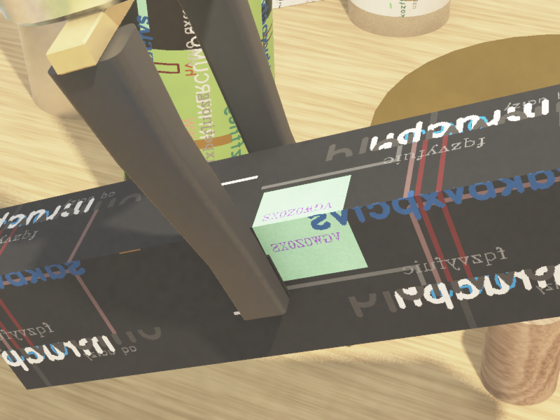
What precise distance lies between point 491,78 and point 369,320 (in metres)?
0.352

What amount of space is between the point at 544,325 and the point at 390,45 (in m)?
0.310

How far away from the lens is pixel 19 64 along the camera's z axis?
0.659 metres

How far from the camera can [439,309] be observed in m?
0.277

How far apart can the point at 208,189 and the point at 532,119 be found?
8.5 cm

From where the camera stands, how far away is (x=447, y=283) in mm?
271

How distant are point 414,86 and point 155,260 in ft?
1.088

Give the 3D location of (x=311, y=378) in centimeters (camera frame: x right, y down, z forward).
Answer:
(1.4, 7.3, 43.9)

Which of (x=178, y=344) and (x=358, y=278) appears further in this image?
(x=178, y=344)

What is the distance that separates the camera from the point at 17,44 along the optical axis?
681 millimetres

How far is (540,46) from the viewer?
62.0 cm

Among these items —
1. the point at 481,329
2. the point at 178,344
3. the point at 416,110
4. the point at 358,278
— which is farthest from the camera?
the point at 416,110

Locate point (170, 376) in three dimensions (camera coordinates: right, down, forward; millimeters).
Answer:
(-48, 72, 443)

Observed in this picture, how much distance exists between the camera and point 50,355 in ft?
1.058

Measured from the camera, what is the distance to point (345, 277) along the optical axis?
27.7cm

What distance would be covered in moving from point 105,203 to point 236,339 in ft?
0.194

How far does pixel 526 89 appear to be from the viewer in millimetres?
602

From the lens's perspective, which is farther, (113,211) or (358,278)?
(113,211)

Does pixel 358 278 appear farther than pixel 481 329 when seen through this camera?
No

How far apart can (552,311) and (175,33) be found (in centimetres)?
20.9

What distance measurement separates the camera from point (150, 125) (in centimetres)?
22.7

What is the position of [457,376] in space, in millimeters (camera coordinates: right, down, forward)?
(76, 72, 437)

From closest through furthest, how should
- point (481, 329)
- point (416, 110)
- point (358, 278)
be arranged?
point (358, 278) < point (481, 329) < point (416, 110)
